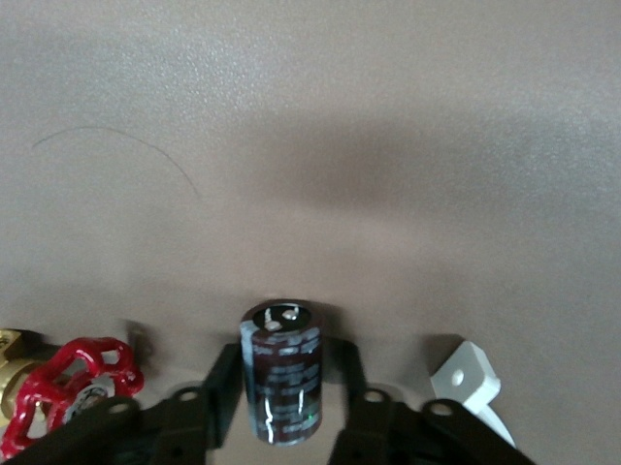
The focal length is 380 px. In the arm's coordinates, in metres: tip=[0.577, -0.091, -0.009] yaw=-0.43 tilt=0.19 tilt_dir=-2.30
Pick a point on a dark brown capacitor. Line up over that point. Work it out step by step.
Dark brown capacitor: at (281, 373)
Spot straight below the gripper: (290, 378)
Error right in the image ≈ 0.002 m
Error up in the image ≈ 0.025 m
Image right, in the arm's axes = (cos(yaw), sin(yaw)) = (cos(-0.43), sin(-0.43)) = (0.909, -0.417)
Image up, in the arm's axes = (-sin(yaw), cos(yaw)) = (0.417, 0.909)
Move = error right × image right + error up × image up = 0.002 × (0.909, -0.417) + 0.025 × (0.417, 0.909) = (0.012, 0.022) m
Target = tip + move = (0.577, -0.091) + (0.012, 0.022) = (0.589, -0.069) m
Length of the move = √(0.012² + 0.022²) = 0.025 m
Already lined up (within 0.02 m)? 0.025 ≥ 0.02, so no
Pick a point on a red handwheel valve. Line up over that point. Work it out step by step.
Red handwheel valve: at (73, 384)
Spot straight below the gripper: (290, 378)
Error right in the image ≈ -0.070 m
Error up in the image ≈ 0.022 m
Image right, in the arm's axes = (cos(yaw), sin(yaw)) = (cos(-0.43), sin(-0.43)) = (0.909, -0.417)
Image up, in the arm's axes = (-sin(yaw), cos(yaw)) = (0.417, 0.909)
Move = error right × image right + error up × image up = -0.070 × (0.909, -0.417) + 0.022 × (0.417, 0.909) = (-0.054, 0.049) m
Target = tip + move = (0.577, -0.091) + (-0.054, 0.049) = (0.523, -0.042) m
Length of the move = √((-0.054)² + 0.049²) = 0.073 m
Already lined up (within 0.02 m)? 0.073 ≥ 0.02, so no
